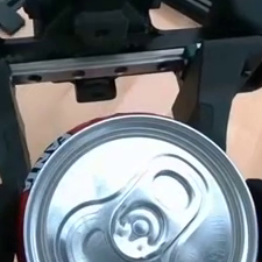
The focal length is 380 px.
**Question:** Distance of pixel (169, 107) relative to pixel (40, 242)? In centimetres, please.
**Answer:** 31.6 cm

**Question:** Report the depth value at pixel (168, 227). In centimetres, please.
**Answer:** 9.0 cm

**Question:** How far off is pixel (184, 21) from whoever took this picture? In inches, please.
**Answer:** 18.8 in

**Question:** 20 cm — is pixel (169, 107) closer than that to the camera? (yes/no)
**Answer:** no

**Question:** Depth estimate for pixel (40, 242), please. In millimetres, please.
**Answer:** 86 mm

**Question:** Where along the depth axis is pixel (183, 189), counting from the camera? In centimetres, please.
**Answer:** 9.4 cm

